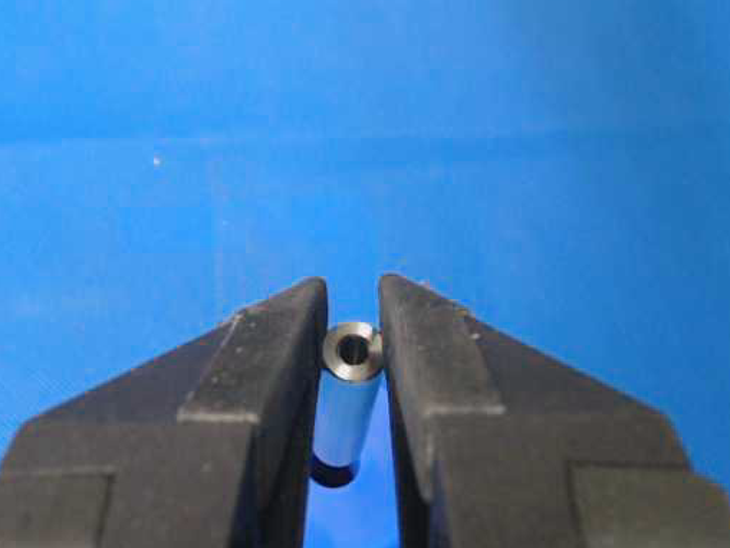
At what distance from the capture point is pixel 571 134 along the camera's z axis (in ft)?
1.124

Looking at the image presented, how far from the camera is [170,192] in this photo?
30.9 centimetres

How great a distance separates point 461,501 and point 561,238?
0.246m

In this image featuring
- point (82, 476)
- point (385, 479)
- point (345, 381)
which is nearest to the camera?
point (82, 476)

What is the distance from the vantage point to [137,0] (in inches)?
13.90

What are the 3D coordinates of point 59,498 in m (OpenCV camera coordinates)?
(-0.026, 0.019, 0.079)

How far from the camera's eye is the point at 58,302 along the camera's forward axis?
0.282 metres

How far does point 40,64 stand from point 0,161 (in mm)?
45

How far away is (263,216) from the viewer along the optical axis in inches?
12.13

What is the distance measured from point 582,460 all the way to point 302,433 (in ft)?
0.193

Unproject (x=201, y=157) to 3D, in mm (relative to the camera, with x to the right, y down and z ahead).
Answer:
(-56, -40, 318)

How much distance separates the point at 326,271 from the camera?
0.300 metres

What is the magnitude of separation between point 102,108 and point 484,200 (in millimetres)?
136

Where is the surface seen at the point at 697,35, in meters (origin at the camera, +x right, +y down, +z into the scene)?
(0.135, -0.097, 0.379)

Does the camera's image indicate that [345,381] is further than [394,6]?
No

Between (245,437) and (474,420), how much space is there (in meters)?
0.022

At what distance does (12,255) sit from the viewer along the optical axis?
28.9 centimetres

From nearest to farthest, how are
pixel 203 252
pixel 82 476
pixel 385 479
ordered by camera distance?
1. pixel 82 476
2. pixel 385 479
3. pixel 203 252

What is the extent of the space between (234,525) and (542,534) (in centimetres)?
2.6

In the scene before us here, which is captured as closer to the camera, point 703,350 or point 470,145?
point 703,350

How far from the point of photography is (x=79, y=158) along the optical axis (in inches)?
12.26

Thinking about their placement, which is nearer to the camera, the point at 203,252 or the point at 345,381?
the point at 345,381

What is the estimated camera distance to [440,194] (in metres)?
0.321
